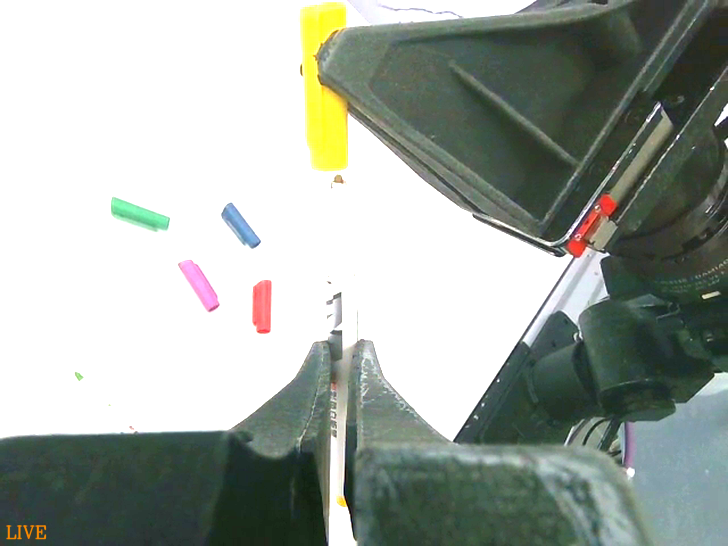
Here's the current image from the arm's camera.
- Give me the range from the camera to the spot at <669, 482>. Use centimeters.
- 44.2 cm
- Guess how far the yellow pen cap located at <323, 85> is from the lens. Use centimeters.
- 11.3 cm
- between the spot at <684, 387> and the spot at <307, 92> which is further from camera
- The spot at <684, 387>
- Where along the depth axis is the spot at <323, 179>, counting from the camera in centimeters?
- 43.3 cm
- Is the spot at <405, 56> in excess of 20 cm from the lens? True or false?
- False
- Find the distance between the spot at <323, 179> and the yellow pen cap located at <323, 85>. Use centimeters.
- 32.5 cm
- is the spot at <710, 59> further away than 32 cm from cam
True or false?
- False
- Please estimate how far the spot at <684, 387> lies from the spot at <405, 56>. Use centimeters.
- 30.5 cm
